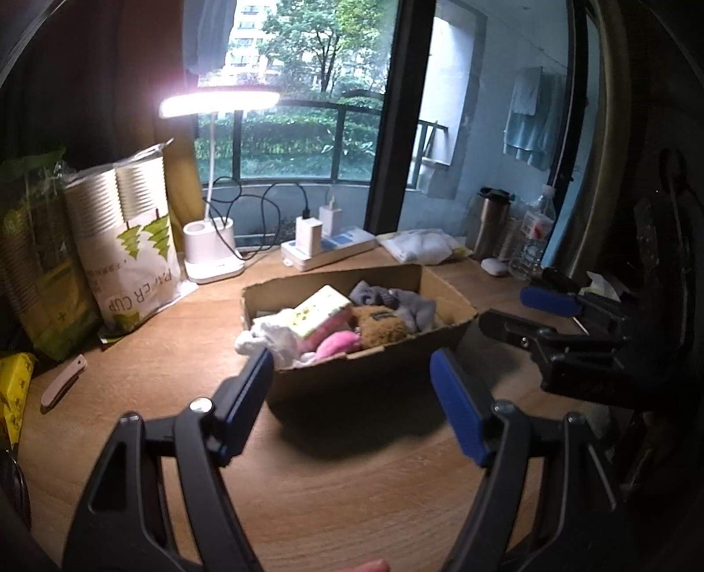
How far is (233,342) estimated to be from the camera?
1.008 feet

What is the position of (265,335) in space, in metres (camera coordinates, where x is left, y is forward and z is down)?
(0.071, 0.217, 0.043)

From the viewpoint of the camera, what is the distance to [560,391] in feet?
0.32

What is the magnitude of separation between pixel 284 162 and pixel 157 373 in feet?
1.69

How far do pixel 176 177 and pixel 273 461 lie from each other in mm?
438

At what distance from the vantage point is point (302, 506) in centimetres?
16.4

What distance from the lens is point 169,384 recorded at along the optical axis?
234mm

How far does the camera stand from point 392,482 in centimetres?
19.2

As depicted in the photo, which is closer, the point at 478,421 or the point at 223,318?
the point at 478,421

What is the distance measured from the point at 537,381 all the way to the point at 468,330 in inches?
5.44

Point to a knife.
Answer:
(64, 383)

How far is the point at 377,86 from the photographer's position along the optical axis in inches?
20.60

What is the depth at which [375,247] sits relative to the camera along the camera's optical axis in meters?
0.58

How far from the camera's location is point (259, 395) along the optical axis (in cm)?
9.7

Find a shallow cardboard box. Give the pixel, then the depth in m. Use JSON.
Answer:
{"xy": [378, 369], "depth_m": 0.272}

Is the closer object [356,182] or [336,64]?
[336,64]

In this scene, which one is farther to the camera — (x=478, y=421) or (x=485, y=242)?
(x=485, y=242)

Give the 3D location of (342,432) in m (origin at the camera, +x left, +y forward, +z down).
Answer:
(0.007, 0.233, 0.144)

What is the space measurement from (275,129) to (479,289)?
1.819 ft

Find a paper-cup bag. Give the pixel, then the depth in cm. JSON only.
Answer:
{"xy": [127, 246], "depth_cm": 23.8}
